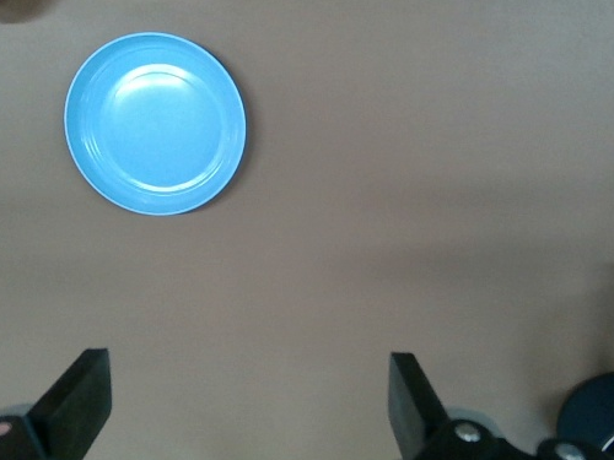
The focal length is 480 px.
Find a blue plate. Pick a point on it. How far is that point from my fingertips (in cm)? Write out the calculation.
Where the fingertips would meet: at (254, 363), depth ≈ 16.4 cm
Blue plate: at (155, 124), depth ≈ 53.6 cm
Ahead = object depth - fingertip depth = 53.6 - 16.4 = 37.2 cm
Right of the fingertips ≈ -13.6 cm
Down from the fingertips ≈ -13.5 cm
Straight-line distance = √(ahead² + right² + down²) = √(37.2² + (-13.6)² + (-13.5)²) = 41.8 cm
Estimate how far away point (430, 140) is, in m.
0.539
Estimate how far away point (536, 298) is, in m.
0.578
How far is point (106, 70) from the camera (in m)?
0.521
